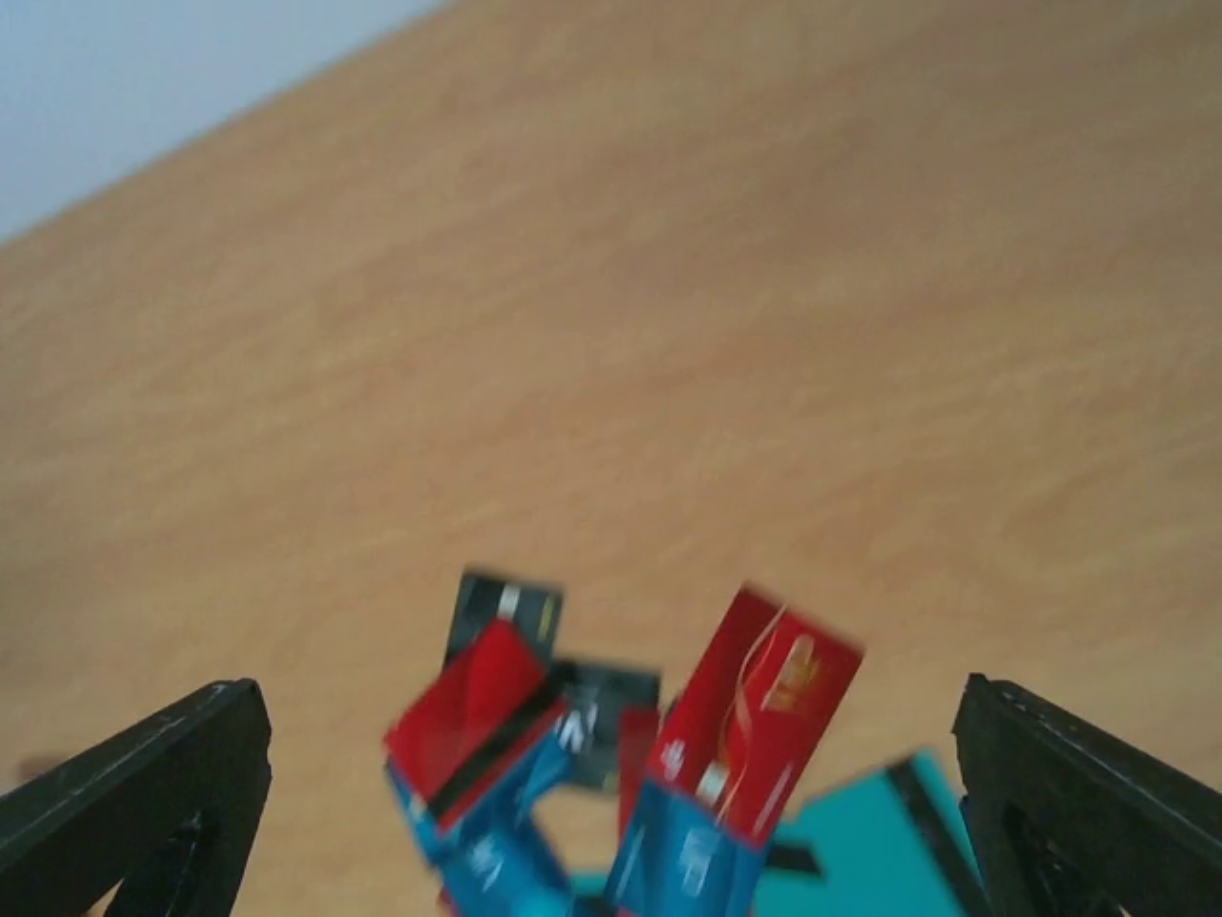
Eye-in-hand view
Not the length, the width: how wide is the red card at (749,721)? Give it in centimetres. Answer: Around 5.2 centimetres.
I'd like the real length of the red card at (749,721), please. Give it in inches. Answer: Around 3.2 inches.
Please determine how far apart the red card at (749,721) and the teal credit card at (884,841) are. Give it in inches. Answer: Around 2.4 inches.
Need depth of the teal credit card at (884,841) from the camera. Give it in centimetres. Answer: Around 26.6 centimetres.
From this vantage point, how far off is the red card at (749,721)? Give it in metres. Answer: Around 0.292 metres.
